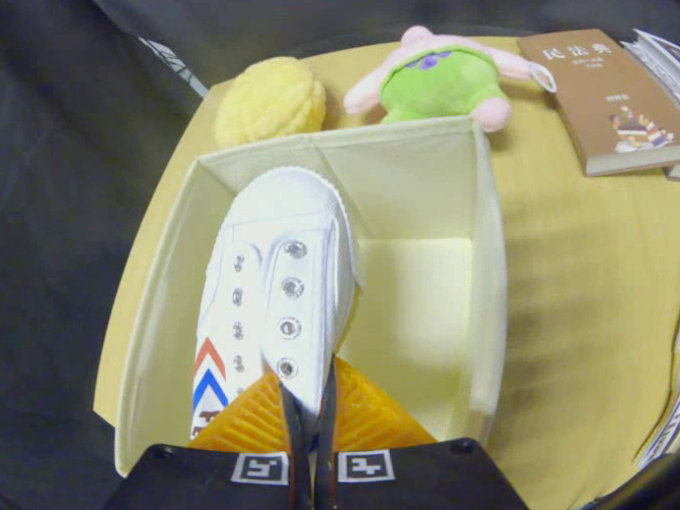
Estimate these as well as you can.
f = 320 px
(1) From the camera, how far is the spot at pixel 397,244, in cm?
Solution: 30.5 cm.
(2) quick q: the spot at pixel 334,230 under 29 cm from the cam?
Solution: Yes.
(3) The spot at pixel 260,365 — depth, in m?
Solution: 0.123 m.
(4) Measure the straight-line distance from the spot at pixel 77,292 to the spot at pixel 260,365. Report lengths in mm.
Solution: 600 mm.
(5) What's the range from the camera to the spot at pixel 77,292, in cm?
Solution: 47.7 cm.
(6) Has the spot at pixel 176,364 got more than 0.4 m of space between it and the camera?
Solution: No.
